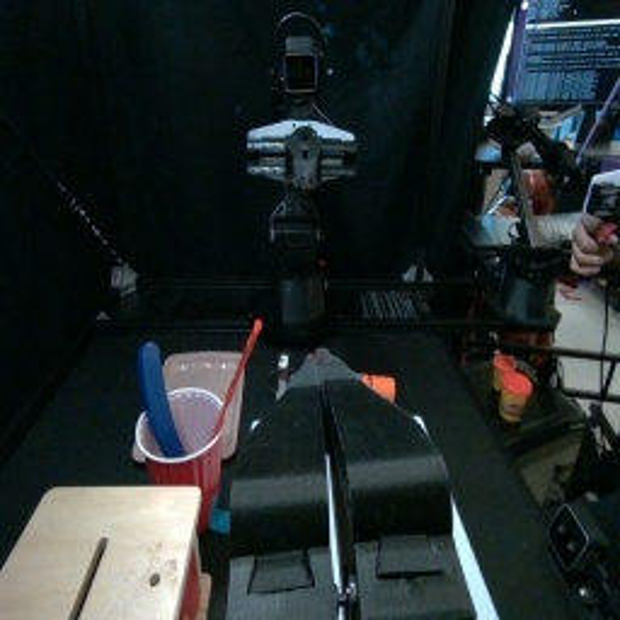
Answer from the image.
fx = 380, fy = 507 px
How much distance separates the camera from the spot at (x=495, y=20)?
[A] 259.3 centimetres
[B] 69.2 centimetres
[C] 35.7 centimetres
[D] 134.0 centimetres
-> [B]
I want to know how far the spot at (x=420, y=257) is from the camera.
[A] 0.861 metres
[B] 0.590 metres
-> [A]
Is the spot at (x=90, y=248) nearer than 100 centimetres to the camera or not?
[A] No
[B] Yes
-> [B]
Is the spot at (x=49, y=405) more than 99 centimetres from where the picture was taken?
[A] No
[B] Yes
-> [A]
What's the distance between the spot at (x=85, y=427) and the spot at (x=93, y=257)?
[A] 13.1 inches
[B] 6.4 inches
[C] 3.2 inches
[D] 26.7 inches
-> [A]
